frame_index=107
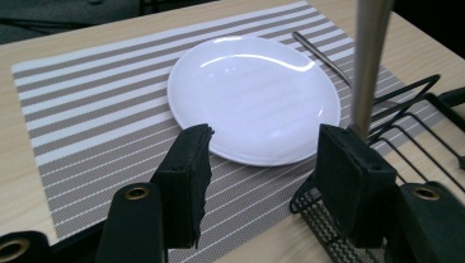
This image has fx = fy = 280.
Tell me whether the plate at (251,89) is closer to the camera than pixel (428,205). Nope.
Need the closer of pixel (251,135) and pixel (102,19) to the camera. pixel (251,135)
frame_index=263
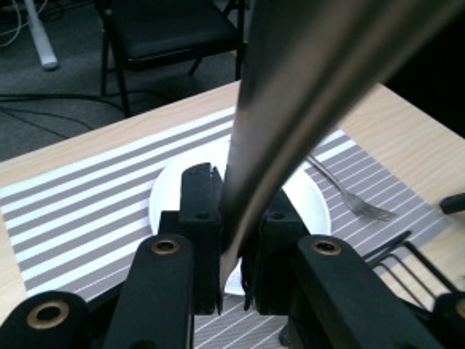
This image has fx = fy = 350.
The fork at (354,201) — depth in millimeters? 436
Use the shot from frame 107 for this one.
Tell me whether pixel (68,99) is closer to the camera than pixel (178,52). Yep.
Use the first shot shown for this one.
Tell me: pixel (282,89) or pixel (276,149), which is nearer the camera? pixel (276,149)
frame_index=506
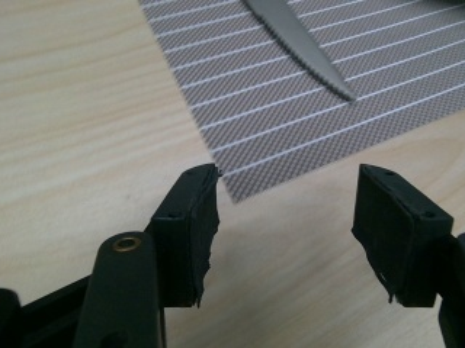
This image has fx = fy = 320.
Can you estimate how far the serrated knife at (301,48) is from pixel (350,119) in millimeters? 49
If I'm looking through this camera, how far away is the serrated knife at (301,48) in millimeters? 162
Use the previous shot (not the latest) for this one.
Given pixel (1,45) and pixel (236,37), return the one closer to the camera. pixel (236,37)
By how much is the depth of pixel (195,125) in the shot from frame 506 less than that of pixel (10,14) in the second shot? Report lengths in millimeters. 1655
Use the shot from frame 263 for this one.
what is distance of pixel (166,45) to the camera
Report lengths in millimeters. 1007
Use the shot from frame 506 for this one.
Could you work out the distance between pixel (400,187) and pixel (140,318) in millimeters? 68
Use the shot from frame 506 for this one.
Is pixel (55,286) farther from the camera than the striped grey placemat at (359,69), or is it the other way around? striped grey placemat at (359,69)
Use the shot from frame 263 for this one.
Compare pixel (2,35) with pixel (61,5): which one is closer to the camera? pixel (2,35)
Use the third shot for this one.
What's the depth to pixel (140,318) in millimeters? 51
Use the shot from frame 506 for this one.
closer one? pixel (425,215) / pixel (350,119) pixel (425,215)
